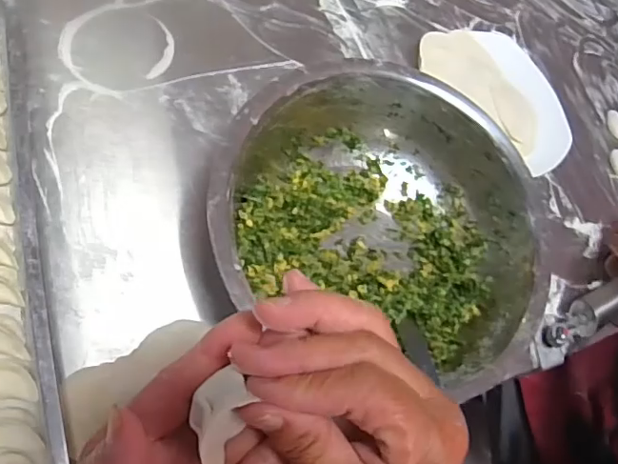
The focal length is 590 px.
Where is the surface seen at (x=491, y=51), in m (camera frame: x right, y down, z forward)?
(0.221, -0.201, 0.636)

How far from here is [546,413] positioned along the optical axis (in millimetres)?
608

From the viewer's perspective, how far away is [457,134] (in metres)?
0.52

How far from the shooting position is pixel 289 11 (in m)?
0.61

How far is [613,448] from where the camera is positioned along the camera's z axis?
0.57 m

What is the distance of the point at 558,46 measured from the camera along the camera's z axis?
2.357 feet

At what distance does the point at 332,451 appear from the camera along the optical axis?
0.22m

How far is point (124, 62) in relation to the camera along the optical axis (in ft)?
1.74

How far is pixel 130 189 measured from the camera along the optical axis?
48.2 centimetres

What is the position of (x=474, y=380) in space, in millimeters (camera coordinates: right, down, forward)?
(126, 107, 411)

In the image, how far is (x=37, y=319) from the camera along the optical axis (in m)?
0.37

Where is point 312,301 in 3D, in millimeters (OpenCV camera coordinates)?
(2, 26, 226)

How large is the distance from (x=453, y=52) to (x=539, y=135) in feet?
0.43
